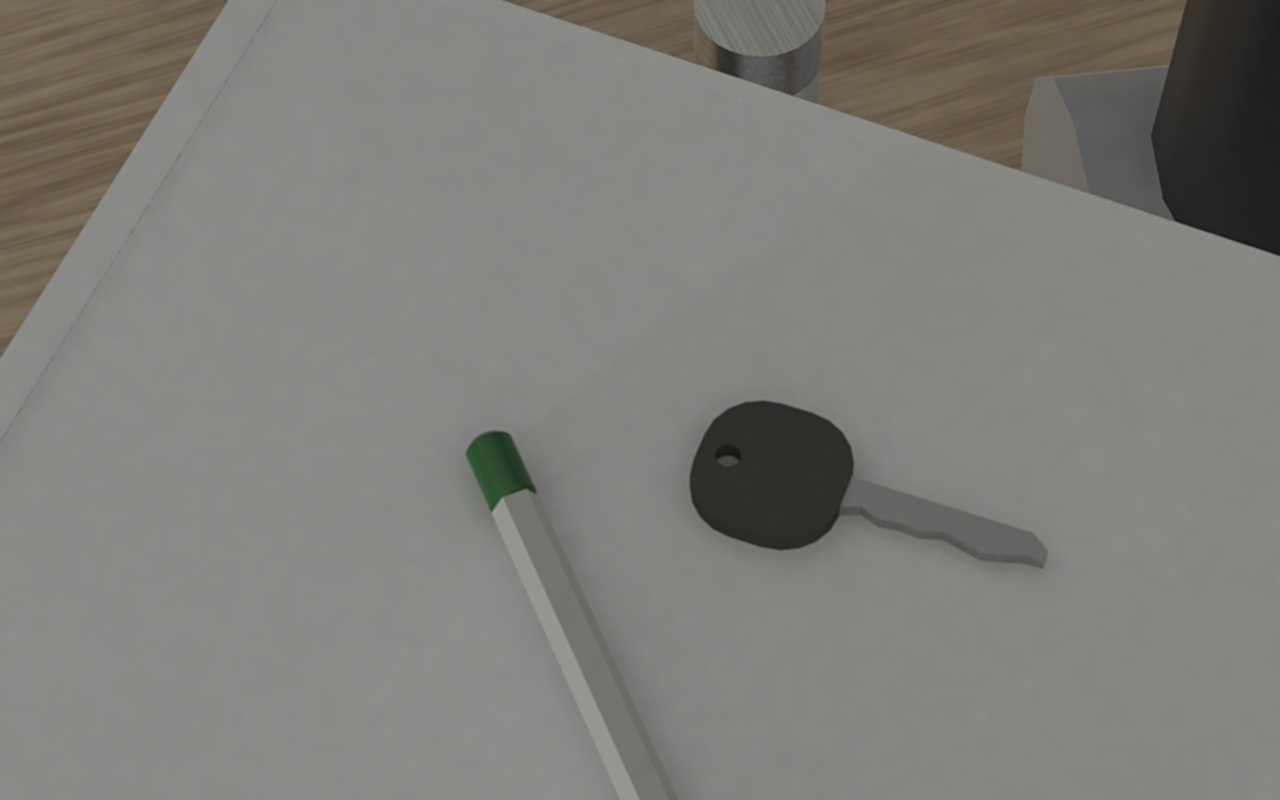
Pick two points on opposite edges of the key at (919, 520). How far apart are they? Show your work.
True size ≈ 5.6 cm
Endpoints: (696, 452), (1045, 559)
Size in the image = √((1045 - 696)² + (559 - 452)²) = 365 px
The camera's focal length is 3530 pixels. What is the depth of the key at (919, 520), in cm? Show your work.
Distance = focal length · true size / size in the image = 3530 · 5.6 / 365 = 54.2 cm
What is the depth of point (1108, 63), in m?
2.00
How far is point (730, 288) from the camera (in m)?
0.56
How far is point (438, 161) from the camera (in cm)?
57.7
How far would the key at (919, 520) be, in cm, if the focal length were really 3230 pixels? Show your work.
Distance = focal length · true size / size in the image = 3230 · 5.6 / 365 = 49.6 cm
